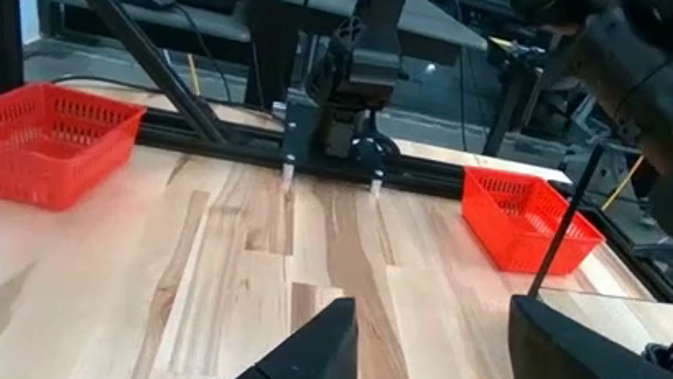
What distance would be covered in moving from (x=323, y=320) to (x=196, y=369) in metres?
0.29

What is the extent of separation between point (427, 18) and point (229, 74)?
41.7 cm

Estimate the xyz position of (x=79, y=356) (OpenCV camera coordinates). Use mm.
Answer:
(-159, 104, 340)

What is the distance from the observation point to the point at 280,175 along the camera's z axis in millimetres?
628

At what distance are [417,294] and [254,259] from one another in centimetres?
14.7

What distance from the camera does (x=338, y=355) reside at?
0.253 feet

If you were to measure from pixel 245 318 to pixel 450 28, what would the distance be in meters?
0.84

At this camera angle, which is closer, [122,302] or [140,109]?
[122,302]

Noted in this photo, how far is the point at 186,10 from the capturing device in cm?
97.1

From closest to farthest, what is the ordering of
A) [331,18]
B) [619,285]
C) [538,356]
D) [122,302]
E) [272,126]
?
1. [538,356]
2. [122,302]
3. [619,285]
4. [272,126]
5. [331,18]

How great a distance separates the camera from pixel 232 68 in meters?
1.00

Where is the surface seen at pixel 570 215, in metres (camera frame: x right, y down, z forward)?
(0.189, 0.020, 0.416)

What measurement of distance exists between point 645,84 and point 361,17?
33.7cm

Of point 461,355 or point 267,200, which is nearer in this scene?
point 461,355

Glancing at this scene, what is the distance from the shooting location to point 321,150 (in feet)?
2.15

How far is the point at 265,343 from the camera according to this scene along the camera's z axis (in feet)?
1.25

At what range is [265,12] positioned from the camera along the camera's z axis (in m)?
0.96

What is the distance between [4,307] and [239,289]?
0.15 meters

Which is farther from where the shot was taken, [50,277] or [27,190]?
[27,190]

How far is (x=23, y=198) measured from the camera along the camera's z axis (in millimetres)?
470

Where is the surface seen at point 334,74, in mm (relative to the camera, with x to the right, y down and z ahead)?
(0, -124, 598)

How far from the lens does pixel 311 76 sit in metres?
0.64

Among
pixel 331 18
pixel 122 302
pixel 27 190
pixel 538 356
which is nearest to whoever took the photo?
pixel 538 356
